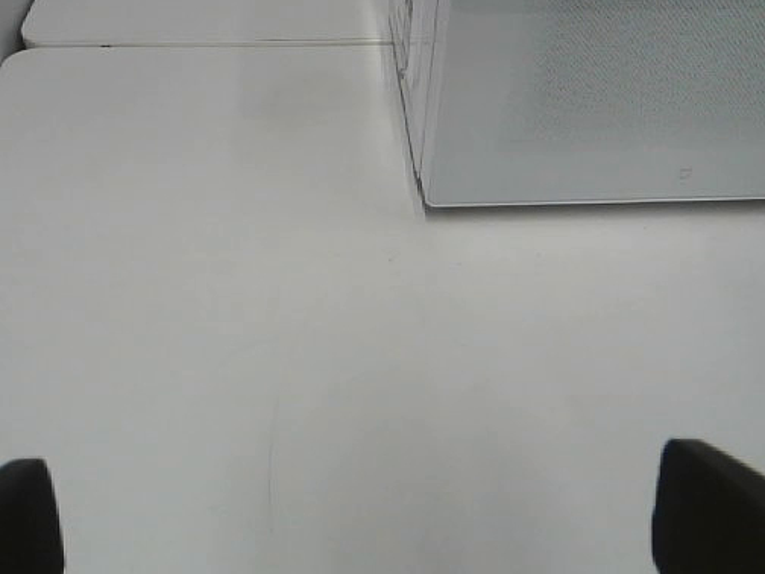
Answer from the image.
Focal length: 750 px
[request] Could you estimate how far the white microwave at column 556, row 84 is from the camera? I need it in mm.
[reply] About 450 millimeters
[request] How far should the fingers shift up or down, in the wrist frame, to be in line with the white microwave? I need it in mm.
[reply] Up: 34 millimeters
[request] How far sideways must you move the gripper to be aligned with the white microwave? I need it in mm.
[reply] Right: 129 millimeters
